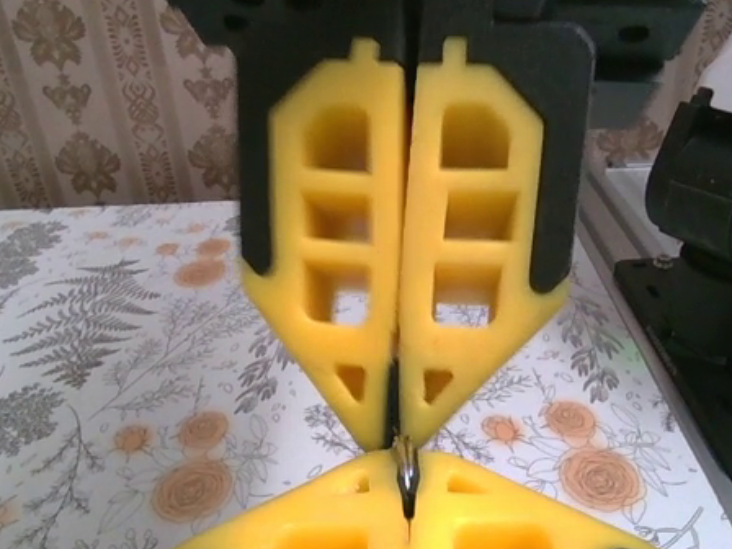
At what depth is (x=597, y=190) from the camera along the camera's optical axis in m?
0.588

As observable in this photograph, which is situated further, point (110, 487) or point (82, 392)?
point (82, 392)

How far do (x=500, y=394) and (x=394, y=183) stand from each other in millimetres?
292

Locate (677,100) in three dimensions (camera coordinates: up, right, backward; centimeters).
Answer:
(17.3, 31.0, -61.0)

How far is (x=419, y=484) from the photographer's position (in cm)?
8.0

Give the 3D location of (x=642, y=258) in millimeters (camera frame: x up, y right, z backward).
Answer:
(12, 207, -465)

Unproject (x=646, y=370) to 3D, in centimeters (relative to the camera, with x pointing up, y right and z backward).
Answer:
(-5.7, 16.8, -37.5)

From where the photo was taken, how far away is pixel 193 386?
0.392 m

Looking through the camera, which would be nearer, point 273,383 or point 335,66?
point 335,66

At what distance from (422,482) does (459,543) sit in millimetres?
11

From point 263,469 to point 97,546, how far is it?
8.2cm

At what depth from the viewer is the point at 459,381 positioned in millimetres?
100

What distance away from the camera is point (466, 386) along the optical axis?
0.101 m

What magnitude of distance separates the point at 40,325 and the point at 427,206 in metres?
0.438

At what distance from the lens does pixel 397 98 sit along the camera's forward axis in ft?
0.311

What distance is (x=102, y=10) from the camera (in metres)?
0.589

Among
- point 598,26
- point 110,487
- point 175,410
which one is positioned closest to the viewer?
point 598,26

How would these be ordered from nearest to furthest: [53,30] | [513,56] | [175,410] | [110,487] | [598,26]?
[513,56]
[598,26]
[110,487]
[175,410]
[53,30]

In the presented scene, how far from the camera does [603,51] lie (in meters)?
0.124

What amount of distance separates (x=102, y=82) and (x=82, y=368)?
33.4cm

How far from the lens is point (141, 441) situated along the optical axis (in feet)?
1.169

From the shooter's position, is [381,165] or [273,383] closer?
[381,165]

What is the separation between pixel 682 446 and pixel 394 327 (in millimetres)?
285
